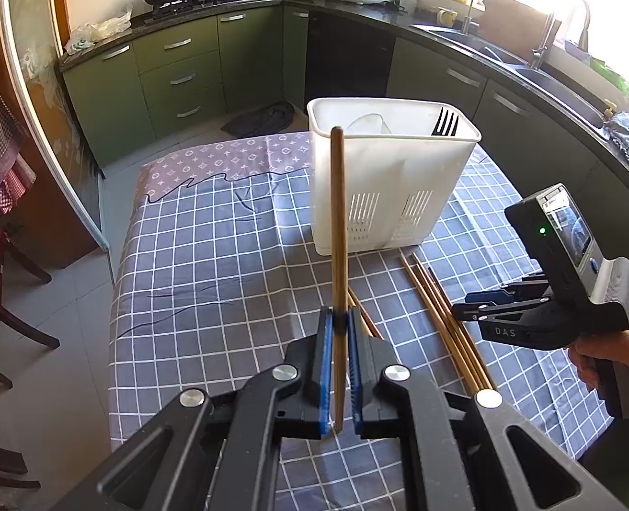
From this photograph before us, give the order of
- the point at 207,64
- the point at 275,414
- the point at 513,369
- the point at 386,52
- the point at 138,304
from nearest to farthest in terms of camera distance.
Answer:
the point at 275,414
the point at 513,369
the point at 138,304
the point at 386,52
the point at 207,64

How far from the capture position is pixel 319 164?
0.219 metres

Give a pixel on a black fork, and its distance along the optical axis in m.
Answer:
[445, 121], 0.243 m

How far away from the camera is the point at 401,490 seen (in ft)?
0.617

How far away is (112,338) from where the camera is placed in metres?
0.265

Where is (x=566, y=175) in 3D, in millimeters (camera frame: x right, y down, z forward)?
(696, -219, 575)

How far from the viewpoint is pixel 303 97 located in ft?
5.174

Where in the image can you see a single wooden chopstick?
(337,236)

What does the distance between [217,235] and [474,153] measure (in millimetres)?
453

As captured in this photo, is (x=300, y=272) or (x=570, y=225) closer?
(x=570, y=225)

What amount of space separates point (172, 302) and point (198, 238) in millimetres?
87

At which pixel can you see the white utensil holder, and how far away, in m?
(388,179), 0.234 m

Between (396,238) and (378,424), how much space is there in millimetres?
265

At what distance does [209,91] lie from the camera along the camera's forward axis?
4.799 ft

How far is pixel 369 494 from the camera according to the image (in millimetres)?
188

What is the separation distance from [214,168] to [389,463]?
0.427 meters

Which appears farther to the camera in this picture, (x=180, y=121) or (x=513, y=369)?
(x=180, y=121)

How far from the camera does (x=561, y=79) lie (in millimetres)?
723

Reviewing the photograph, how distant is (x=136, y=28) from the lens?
970 mm

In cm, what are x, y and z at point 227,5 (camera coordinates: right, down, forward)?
(-49.0, -128.6, 107.7)
